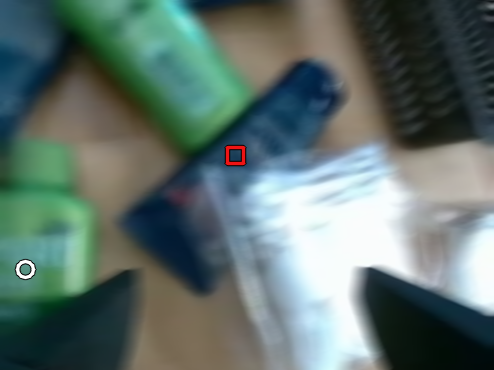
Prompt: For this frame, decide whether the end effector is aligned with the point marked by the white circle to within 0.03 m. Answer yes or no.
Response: no

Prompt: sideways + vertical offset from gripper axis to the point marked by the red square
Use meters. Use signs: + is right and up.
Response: -0.004, +0.024

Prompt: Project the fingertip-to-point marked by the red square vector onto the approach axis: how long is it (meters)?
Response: 0.052

